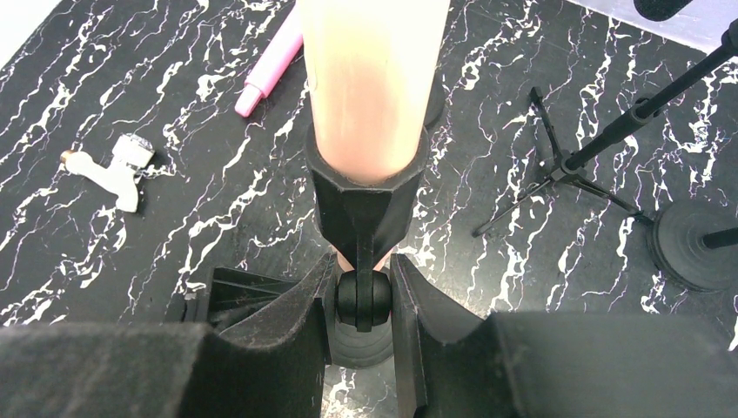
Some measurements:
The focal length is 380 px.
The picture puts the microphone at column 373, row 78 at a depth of 3.5 inches.
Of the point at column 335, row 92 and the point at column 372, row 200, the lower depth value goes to the point at column 335, row 92.
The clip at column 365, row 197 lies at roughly 4.6 inches from the camera.
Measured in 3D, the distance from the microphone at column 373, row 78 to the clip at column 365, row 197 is 1.5 inches.
